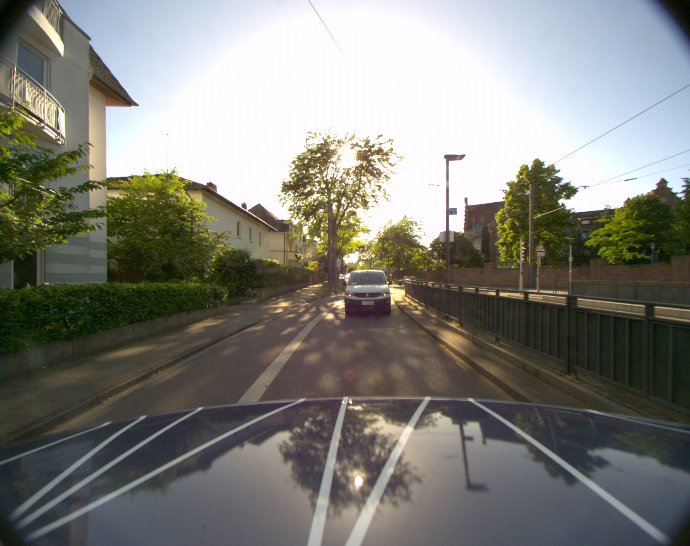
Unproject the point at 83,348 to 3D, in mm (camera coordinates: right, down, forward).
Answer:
(-4739, 1305, 4373)

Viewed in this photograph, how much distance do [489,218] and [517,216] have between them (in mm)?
28209

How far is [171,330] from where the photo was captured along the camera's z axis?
21.5 feet

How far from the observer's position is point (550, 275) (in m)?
23.4

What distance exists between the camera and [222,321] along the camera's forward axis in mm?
8429

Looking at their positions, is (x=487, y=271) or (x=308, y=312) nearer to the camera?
(x=308, y=312)

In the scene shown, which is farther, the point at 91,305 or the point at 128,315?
the point at 128,315

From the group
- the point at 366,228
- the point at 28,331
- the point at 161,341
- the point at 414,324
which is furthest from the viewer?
the point at 366,228

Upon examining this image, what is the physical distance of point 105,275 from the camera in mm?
9650

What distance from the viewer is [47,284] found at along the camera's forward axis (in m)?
7.23

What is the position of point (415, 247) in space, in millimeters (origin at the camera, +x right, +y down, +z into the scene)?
(12190, -4922, 42720)

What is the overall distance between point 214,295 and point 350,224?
27531 millimetres

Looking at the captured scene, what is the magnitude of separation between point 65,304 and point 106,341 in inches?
42.7

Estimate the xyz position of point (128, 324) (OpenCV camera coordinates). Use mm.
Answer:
(-4717, 1055, 5260)

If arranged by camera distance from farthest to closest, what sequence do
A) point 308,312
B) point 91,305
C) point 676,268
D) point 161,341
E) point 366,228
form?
1. point 366,228
2. point 676,268
3. point 308,312
4. point 161,341
5. point 91,305

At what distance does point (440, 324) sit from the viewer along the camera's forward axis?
667 cm

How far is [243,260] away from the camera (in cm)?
1328

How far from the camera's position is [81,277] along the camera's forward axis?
8.13 meters

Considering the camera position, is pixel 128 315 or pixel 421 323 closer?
pixel 128 315

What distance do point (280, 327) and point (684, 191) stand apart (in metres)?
28.7

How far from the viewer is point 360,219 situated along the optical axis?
125 feet

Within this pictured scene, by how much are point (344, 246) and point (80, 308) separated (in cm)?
4026

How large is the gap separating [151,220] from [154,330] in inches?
374
